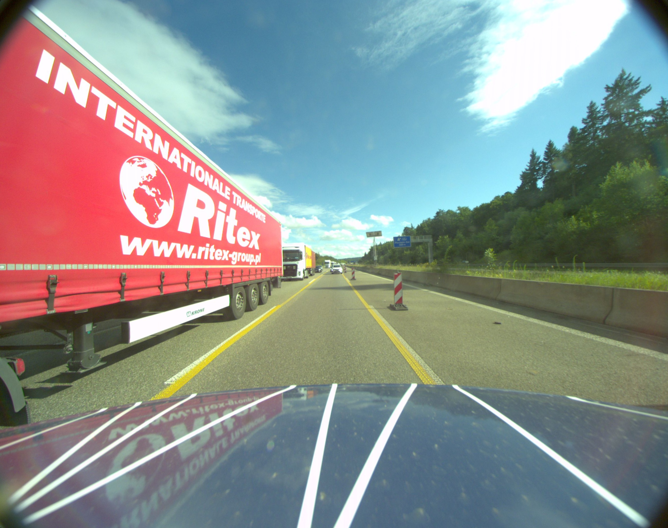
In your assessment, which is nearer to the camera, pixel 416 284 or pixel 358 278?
pixel 416 284

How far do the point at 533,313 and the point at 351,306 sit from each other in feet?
18.8

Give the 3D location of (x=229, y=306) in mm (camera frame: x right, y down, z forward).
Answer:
(-2889, 1087, 6402)

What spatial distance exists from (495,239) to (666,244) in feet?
101

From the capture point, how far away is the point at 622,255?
22.5 metres

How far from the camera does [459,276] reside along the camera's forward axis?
12417 mm

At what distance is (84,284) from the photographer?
8.59 feet

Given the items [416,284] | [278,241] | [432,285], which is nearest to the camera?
[278,241]

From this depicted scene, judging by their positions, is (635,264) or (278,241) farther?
(635,264)

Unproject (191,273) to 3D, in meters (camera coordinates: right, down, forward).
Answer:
(-2.73, 0.13, 4.45)

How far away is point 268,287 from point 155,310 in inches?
227

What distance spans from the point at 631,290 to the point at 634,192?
28.0m

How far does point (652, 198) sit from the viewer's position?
23047mm

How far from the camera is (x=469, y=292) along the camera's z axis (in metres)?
10.8

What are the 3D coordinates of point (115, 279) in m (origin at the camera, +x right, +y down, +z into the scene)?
(-2.85, 0.17, 3.03)

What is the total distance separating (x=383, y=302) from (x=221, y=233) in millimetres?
6824

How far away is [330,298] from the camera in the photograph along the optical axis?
11.5 m

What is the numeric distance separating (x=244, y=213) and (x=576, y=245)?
36.3m

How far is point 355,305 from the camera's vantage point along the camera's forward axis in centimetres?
942

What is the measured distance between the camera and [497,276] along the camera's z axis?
10.3 meters

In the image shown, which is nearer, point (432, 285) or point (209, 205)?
point (209, 205)

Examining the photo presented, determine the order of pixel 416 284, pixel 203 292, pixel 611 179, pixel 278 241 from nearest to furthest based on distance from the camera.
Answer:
pixel 203 292, pixel 278 241, pixel 416 284, pixel 611 179

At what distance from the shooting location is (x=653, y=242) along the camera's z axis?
22.2 metres
